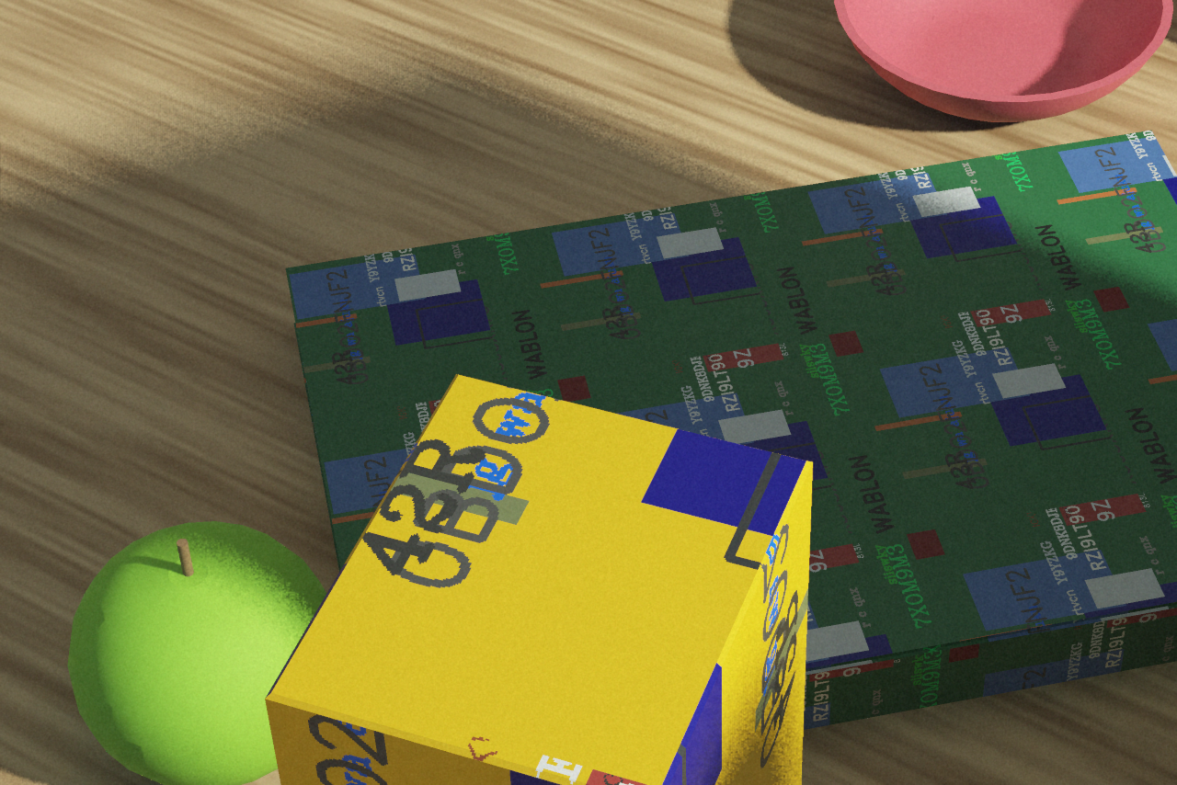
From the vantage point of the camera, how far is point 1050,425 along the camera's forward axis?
2.249 feet

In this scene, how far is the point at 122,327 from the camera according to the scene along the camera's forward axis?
755 millimetres

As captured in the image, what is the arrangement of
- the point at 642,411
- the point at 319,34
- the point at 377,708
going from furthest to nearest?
the point at 319,34 > the point at 642,411 > the point at 377,708

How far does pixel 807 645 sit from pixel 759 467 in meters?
0.220

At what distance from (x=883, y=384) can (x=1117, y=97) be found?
0.167m

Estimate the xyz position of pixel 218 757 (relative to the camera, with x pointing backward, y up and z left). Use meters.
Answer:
(-0.608, -0.083, 0.084)

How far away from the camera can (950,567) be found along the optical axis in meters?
0.652

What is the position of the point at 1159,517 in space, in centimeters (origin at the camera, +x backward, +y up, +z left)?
(-66.2, -3.1, -14.1)

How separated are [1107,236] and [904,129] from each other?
0.092 meters

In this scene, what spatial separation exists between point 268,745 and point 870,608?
0.147 meters

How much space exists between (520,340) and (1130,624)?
178 mm

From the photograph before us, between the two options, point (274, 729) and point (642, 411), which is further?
point (642, 411)

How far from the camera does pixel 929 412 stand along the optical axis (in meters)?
0.690

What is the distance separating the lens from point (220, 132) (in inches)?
32.11

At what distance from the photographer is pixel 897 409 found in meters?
0.691

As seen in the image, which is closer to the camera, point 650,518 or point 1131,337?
point 650,518

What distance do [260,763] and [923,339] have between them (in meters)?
0.213

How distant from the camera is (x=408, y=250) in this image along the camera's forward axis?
74.2 centimetres

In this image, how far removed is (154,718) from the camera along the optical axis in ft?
1.977

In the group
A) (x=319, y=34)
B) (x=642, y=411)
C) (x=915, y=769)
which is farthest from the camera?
(x=319, y=34)

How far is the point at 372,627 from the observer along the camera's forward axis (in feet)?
1.321

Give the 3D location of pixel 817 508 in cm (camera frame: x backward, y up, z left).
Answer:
(-66.8, -2.9, -5.7)

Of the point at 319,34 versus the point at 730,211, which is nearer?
the point at 730,211
